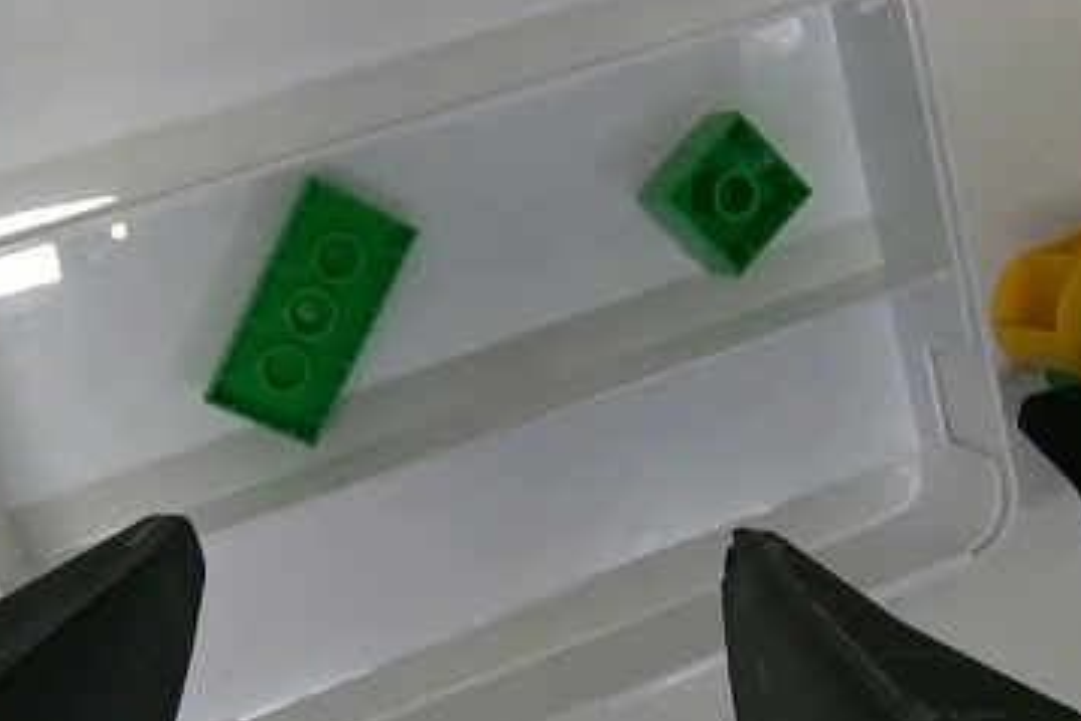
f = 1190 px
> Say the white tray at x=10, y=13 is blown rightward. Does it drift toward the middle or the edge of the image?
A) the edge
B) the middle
B
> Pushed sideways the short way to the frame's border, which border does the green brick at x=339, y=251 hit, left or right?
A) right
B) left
B
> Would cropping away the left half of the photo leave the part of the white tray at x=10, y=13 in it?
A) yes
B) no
B
